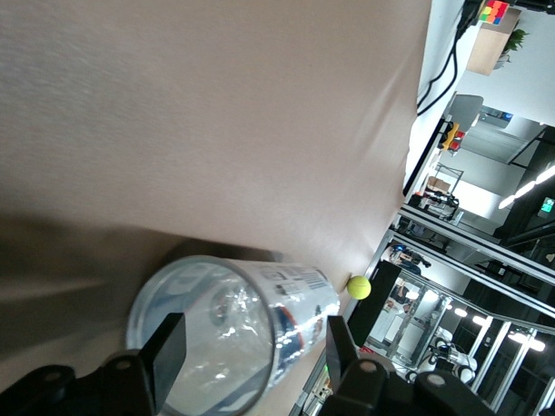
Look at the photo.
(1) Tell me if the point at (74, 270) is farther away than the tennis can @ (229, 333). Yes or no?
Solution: no
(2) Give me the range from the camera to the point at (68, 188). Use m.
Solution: about 0.111 m
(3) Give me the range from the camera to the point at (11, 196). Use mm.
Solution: about 96 mm
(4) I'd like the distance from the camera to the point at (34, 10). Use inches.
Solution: about 3.2 in
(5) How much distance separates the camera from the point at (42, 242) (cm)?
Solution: about 11.1 cm
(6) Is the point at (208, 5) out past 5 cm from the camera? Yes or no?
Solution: yes
